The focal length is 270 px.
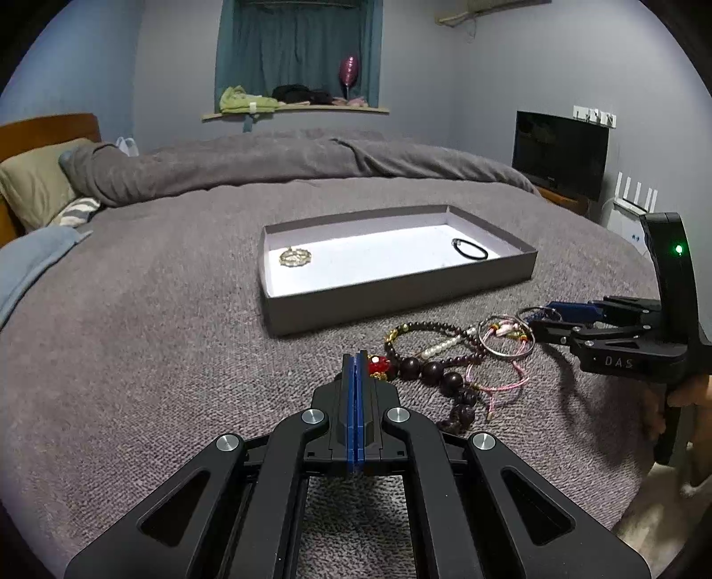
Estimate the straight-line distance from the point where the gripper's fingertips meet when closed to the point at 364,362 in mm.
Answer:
19

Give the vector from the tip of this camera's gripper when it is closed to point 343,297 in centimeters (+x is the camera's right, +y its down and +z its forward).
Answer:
(-0.9, -3.2, 7.5)

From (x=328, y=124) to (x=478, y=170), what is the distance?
1693mm

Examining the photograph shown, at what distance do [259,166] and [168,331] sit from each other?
2.214ft

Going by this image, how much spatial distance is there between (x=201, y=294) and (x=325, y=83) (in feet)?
9.752

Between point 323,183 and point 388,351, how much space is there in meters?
0.623

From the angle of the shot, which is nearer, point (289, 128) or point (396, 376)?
point (396, 376)

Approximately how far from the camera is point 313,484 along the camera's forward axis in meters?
0.107

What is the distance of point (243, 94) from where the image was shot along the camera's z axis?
5.663ft

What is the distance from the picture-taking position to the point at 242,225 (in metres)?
0.429

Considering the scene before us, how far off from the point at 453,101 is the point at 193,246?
9.215 feet

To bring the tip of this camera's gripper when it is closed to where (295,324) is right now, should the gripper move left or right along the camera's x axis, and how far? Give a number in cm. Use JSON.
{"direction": "left", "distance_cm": 4.6}

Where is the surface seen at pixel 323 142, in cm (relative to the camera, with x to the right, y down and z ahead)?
(-10.7, -50.3, 80.9)

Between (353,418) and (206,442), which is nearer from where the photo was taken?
(353,418)

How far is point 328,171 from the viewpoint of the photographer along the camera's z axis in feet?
2.501

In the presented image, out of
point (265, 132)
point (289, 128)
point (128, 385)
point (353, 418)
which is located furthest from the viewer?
point (289, 128)

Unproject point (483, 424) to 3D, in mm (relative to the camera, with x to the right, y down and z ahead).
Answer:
(74, 75, 134)

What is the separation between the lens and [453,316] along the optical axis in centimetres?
22.5

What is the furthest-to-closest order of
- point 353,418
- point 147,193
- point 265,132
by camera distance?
point 265,132 → point 147,193 → point 353,418

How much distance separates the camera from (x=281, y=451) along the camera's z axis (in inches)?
2.48

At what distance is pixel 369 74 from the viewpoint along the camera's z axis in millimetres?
1930

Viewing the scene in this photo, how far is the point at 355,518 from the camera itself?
0.314 ft

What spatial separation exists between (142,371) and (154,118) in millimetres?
2483

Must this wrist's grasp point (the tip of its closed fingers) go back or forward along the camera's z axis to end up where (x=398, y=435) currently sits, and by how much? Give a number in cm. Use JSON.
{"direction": "back", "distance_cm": 5.7}

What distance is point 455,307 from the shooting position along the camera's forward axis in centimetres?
23.6

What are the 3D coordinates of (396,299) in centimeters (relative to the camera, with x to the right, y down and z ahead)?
(3.3, 0.5, 22.3)
